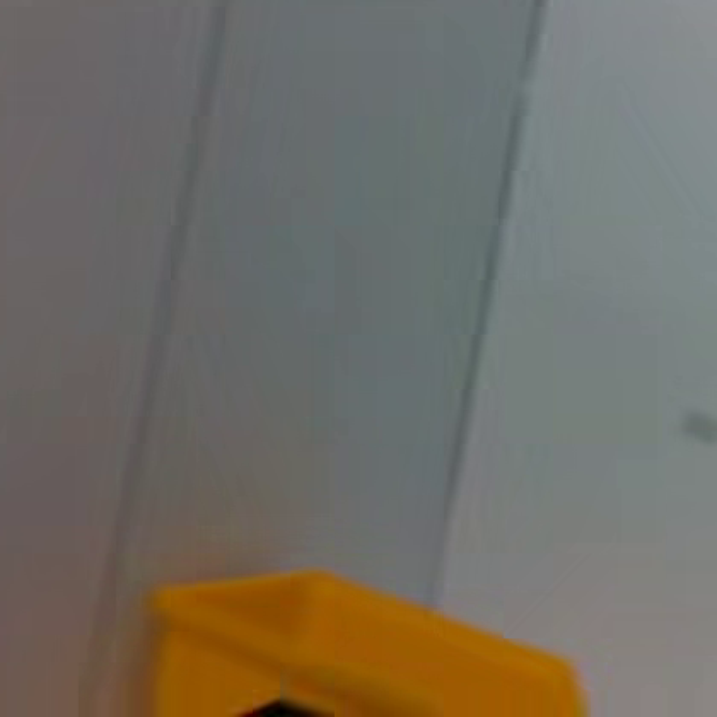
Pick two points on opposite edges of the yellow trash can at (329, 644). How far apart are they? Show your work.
Real span ≈ 19.2 cm
Endpoints: (159, 644), (514, 644)
Span in the image = 514 - 159 = 355 px
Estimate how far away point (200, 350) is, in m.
0.571
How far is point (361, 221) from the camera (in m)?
0.706
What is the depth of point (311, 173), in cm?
64.6
